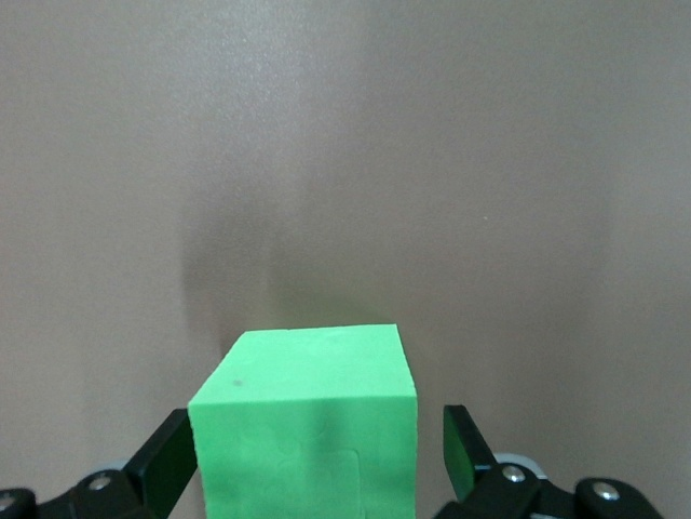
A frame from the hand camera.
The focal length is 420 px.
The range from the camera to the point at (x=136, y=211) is 0.16 m.
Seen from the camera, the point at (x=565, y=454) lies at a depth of 0.18 m.
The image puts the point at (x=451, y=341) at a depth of 0.17 m.
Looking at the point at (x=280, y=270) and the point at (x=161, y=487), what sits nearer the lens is the point at (x=161, y=487).
